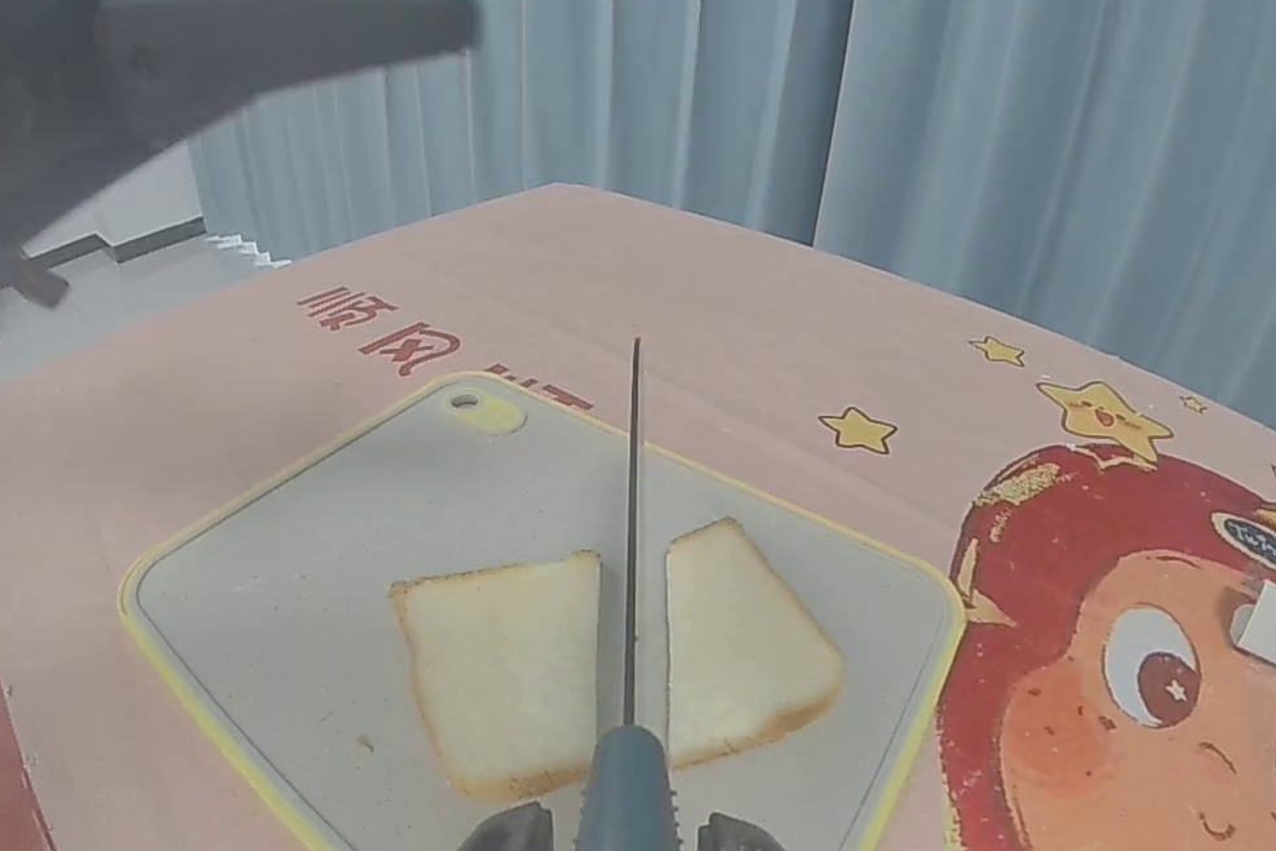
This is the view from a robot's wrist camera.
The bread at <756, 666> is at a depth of 7.8 in.
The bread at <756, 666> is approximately 2.1 in in width.
